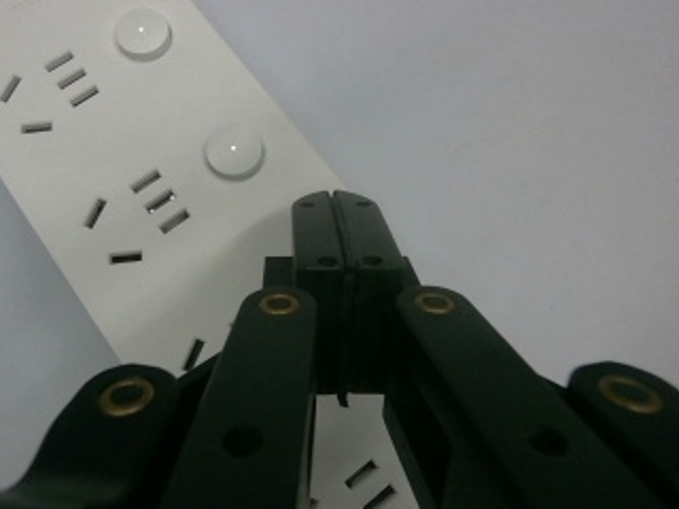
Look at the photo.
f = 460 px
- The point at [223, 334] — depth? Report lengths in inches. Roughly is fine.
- Looks like 4 inches.
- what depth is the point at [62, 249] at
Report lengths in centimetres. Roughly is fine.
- Estimated at 11 centimetres.
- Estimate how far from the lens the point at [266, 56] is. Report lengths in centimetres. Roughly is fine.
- Estimated at 16 centimetres.
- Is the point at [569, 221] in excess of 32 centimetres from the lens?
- no
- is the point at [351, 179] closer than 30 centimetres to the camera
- yes
